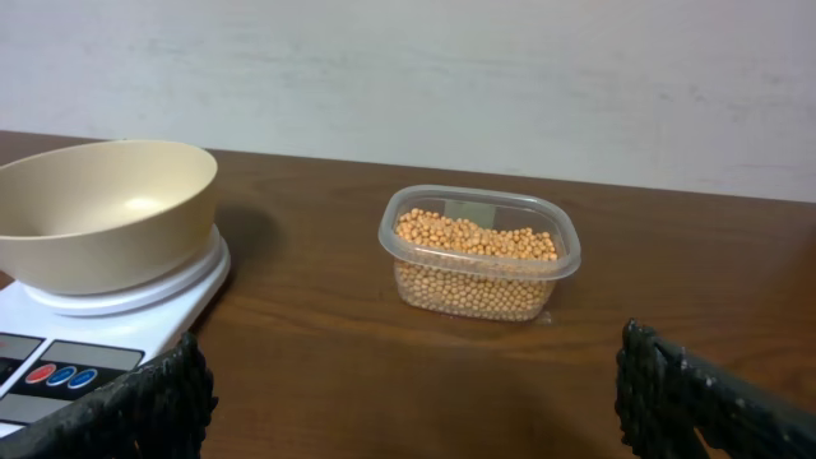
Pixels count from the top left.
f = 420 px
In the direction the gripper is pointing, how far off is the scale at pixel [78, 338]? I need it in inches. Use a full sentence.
In the gripper's forward direction, the gap from the tips to the scale at pixel [78, 338] measures 5.9 in.
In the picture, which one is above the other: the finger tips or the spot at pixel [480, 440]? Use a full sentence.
In the picture, the finger tips are above the spot at pixel [480, 440].
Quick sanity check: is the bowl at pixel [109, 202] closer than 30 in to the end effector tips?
Yep
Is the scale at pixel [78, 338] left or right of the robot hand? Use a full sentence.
The scale at pixel [78, 338] lies to the gripper's left.
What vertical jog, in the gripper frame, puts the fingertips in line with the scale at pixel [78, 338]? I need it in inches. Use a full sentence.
For the arm to point straight at the scale at pixel [78, 338], its up/down shift in gripper coordinates is 4.5 in down.
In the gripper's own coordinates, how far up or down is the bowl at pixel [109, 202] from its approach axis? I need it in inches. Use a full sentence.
The gripper's vertical error to the bowl at pixel [109, 202], expressed in its own frame, is 2.5 in down.
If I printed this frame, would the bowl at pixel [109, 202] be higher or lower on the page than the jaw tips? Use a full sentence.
The bowl at pixel [109, 202] is higher in the frame.
